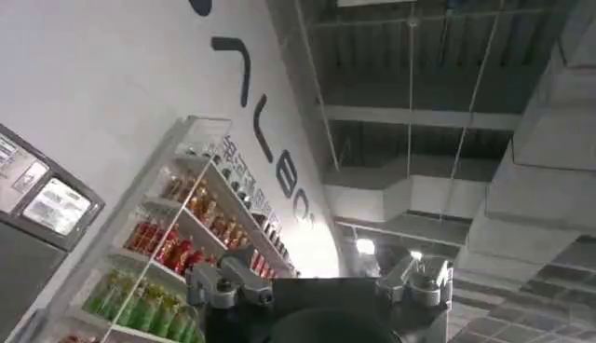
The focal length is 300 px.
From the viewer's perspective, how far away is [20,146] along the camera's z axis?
0.60 metres

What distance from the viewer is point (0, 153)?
572 millimetres

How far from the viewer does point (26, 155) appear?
1.994 ft

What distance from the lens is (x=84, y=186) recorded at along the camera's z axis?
735mm

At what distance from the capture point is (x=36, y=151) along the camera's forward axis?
0.63 meters
